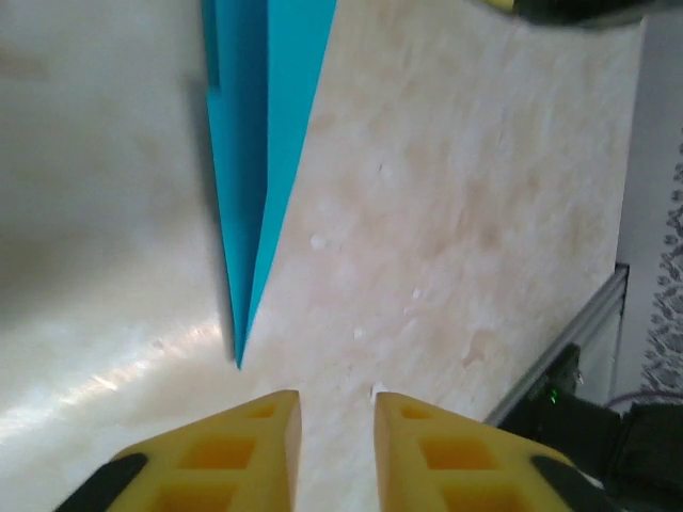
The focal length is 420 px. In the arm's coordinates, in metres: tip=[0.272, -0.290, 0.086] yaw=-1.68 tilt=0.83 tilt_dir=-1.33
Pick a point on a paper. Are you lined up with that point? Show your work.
Paper: pixel (267, 47)
Going straight down, the gripper lands at: (188, 330)
Gap right in the image ≈ 0.026 m
Gap up in the image ≈ 0.092 m
Image right, in the arm's axes = (cos(yaw), sin(yaw)) = (cos(-1.68), sin(-1.68)) = (-0.109, -0.994)
Image up, in the arm's axes = (-sin(yaw), cos(yaw)) = (0.994, -0.109)
Move = gap right × image right + gap up × image up = 0.026 × (-0.109, -0.994) + 0.092 × (0.994, -0.109) = (0.089, -0.036) m
Goal = tip + move = (0.272, -0.290) + (0.089, -0.036) = (0.361, -0.326) m
Distance to move = √(0.089² + (-0.036)²) = 0.096 m
Lined up (within 0.02 m)? 0.096 ≥ 0.02, so no
